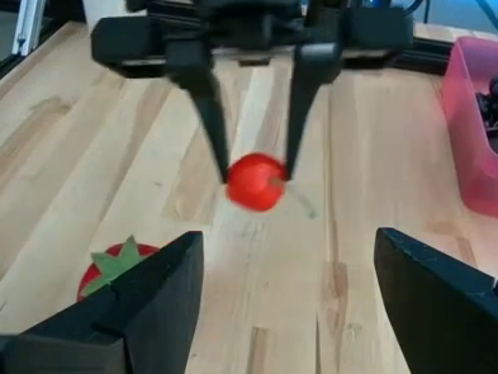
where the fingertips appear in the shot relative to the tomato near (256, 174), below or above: below
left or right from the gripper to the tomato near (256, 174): left
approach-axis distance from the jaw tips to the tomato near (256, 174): 14.2 cm
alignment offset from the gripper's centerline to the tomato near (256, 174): left by 1.2 cm / down by 2.8 cm
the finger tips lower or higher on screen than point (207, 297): higher
